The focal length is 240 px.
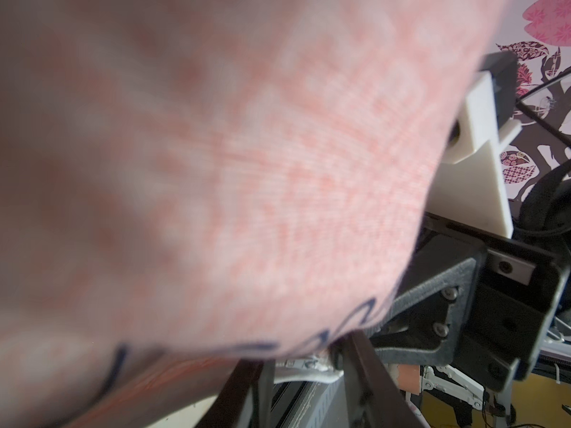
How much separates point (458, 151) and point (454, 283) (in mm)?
59

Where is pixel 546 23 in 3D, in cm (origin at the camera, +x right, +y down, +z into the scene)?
(56.1, -38.4, 46.1)

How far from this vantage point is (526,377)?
11.5 cm

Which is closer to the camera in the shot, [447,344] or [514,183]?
[447,344]

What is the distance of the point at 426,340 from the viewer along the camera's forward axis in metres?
0.124

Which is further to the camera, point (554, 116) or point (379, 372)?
point (554, 116)

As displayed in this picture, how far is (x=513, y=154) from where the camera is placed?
0.522 metres

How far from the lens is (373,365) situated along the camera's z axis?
2.79 inches

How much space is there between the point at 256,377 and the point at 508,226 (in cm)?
14.0

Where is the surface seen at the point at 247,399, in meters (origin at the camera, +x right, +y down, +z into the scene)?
(-0.010, 0.047, 0.066)

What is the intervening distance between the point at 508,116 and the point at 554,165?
62.7 cm

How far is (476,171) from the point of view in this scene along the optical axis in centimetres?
10.9

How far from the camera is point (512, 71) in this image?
9.0 cm

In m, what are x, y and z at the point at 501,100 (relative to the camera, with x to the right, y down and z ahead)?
(0.093, -0.045, 0.094)

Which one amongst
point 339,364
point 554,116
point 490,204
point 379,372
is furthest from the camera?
point 554,116

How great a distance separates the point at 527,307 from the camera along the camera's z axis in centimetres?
10.7

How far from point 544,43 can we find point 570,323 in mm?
621

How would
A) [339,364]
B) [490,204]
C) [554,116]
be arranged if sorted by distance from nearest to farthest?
[339,364] → [490,204] → [554,116]

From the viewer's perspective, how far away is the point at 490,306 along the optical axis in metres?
0.119

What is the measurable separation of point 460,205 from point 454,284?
45 millimetres

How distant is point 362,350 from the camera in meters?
0.077

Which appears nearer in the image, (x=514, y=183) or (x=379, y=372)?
(x=379, y=372)

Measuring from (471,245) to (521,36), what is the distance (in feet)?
2.252
